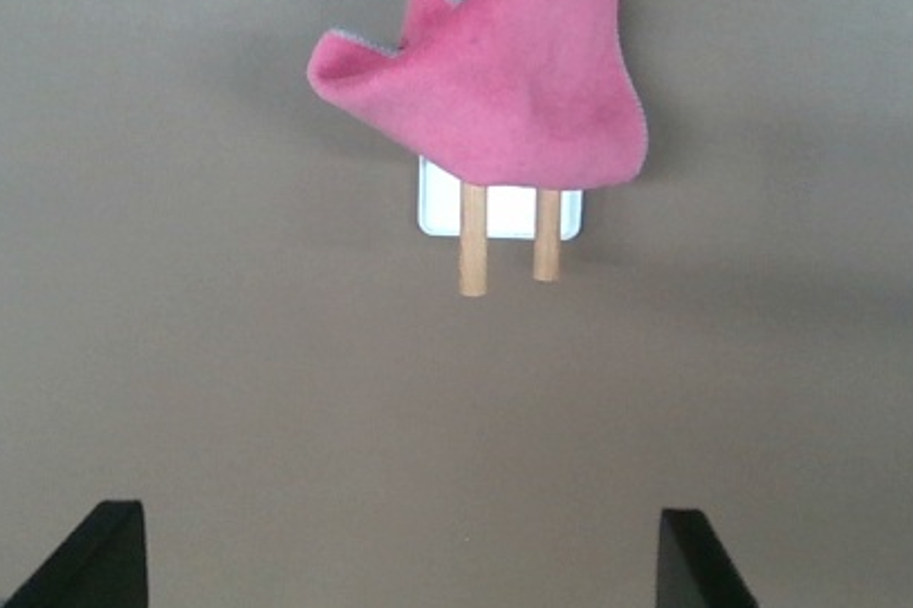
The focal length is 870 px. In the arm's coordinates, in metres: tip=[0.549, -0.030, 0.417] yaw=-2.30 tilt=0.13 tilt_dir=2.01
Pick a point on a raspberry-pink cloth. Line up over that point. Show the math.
Raspberry-pink cloth: at (505, 84)
Where the gripper would land: (469, 230)
Error right in the image ≈ 0.020 m
Error up in the image ≈ 0.075 m
Image right, in the arm's axes = (cos(yaw), sin(yaw)) = (cos(-2.30), sin(-2.30)) = (-0.666, -0.746)
Image up, in the arm's axes = (-sin(yaw), cos(yaw)) = (0.746, -0.666)
Move = error right × image right + error up × image up = 0.020 × (-0.666, -0.746) + 0.075 × (0.746, -0.666) = (0.043, -0.065) m
Target = tip + move = (0.549, -0.030) + (0.043, -0.065) = (0.592, -0.095) m
Distance to move = √(0.043² + (-0.065)²) = 0.078 m
Lined up to begin with (within 0.02 m)? 0.078 ≥ 0.02, so no
